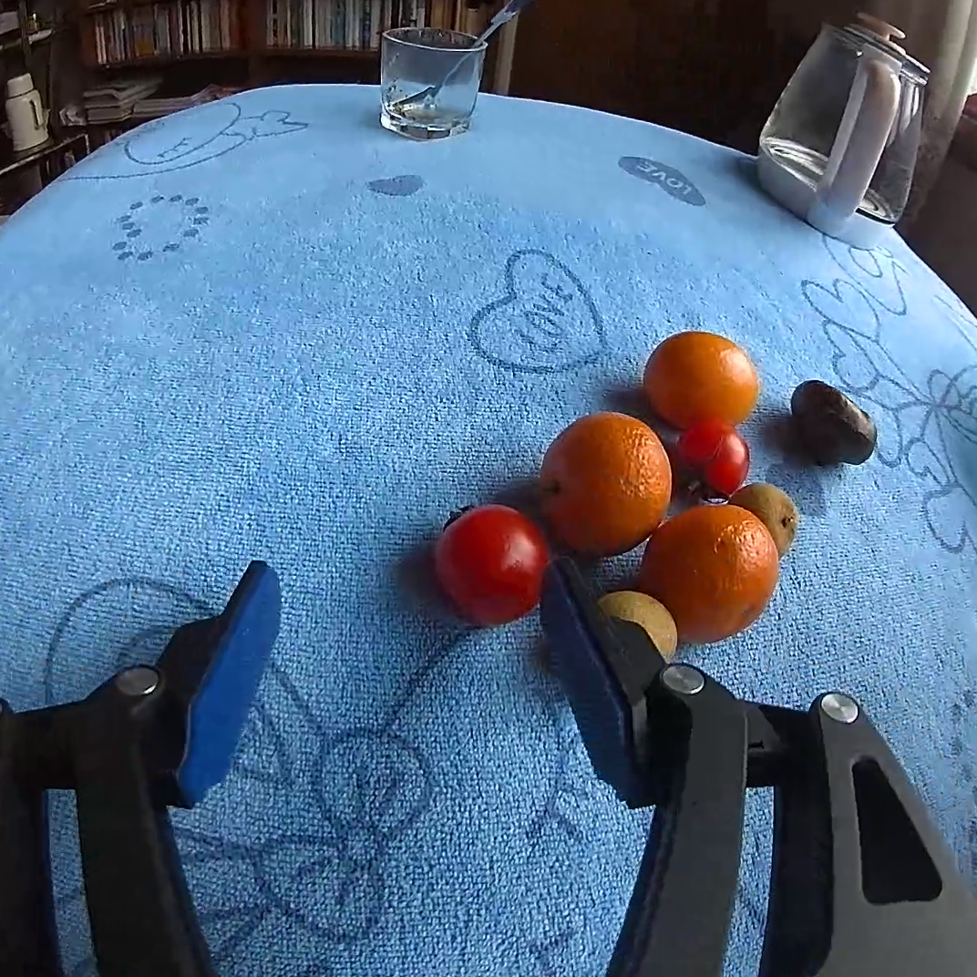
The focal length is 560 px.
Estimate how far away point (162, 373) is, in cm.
18.6
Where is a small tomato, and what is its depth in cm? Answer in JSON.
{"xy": [714, 455], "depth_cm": 16.0}
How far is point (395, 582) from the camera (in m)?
0.145
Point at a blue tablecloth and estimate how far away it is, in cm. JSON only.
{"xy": [252, 373], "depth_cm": 19.1}
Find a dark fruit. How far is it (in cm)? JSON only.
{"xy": [833, 423], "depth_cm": 16.9}
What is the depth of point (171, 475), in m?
0.160
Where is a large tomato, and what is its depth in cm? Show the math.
Position in the image: (491, 564)
Opposite edges: (491, 504), (491, 626)
Size in pixels = 626 − 504 = 122 px
Actual size ≈ 3.0 cm
Distance from the camera = focal length × actual size / size in pixels = 560 × 3.0 / 122 = 13.8 cm
